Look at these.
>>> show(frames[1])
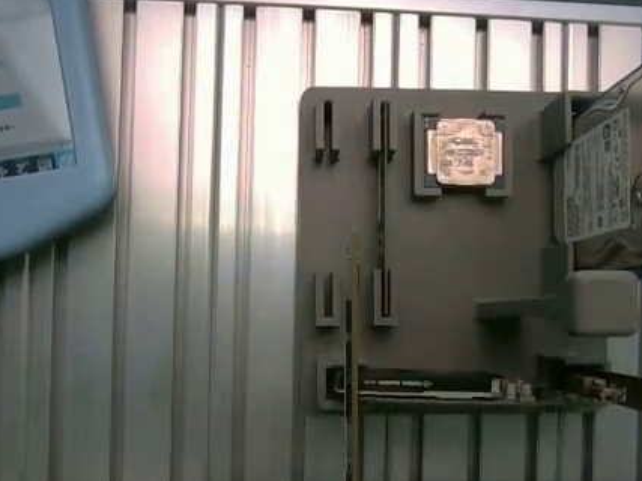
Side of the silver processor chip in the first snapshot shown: right.
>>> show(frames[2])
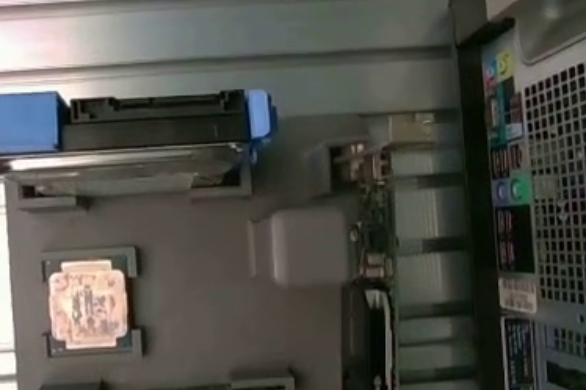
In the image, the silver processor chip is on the left.
